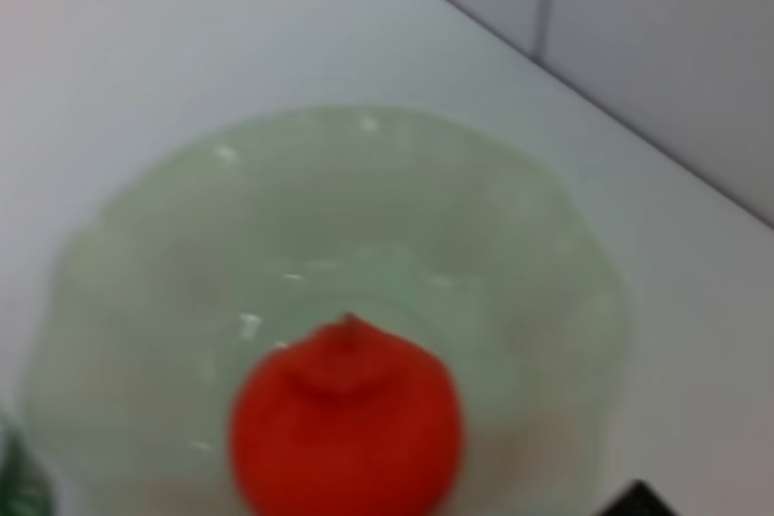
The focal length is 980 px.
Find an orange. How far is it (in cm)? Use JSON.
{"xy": [348, 433], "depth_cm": 33.2}
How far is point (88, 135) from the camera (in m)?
0.490
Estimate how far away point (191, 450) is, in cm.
38.4
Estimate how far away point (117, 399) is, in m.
0.366
